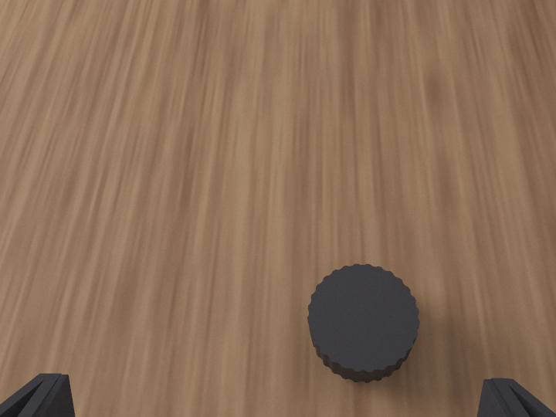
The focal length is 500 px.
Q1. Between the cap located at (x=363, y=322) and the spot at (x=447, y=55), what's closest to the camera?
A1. cap located at (x=363, y=322)

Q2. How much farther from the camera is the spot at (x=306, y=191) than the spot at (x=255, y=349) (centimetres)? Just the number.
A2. 2.8

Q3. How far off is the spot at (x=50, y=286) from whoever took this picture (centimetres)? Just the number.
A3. 19.4

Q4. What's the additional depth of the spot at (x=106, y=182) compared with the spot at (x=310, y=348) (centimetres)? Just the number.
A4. 4.4

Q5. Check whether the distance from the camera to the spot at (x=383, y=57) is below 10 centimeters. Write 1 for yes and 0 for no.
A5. 0

